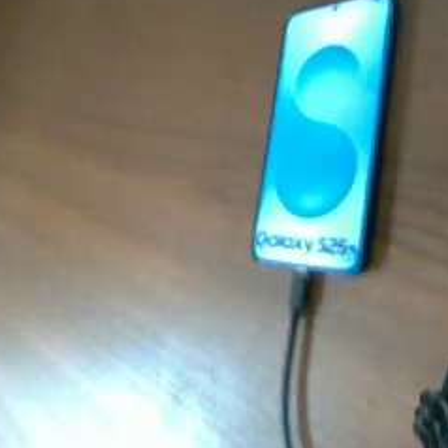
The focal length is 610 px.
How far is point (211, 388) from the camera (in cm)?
37.6
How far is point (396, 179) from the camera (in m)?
0.32
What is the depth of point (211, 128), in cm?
43.5
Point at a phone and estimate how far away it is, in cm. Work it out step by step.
Pixel: (313, 230)
Edges: (309, 268), (340, 2)
Apparent size = sqrt((340 - 309)^2 + (268 - 2)^2) = 268 px
Physical size: about 15.7 cm
Distance = focal length * physical size / apparent size = 610 * 15.7 / 268 = 35.7 cm
